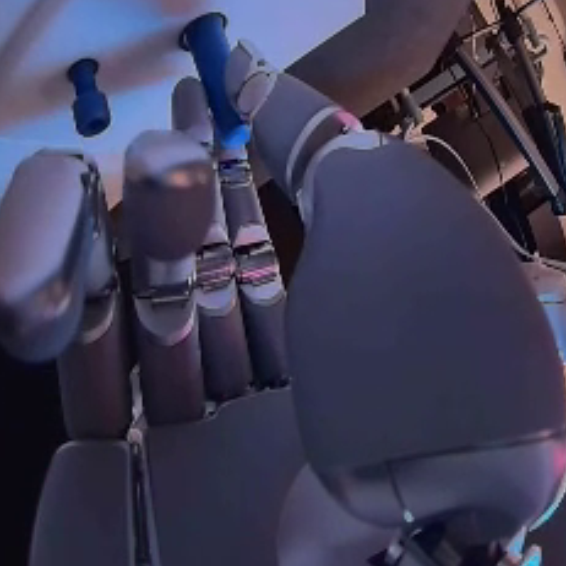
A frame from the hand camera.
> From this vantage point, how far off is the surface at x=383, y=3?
19.3 centimetres
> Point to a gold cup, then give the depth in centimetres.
I can't see the gold cup here.
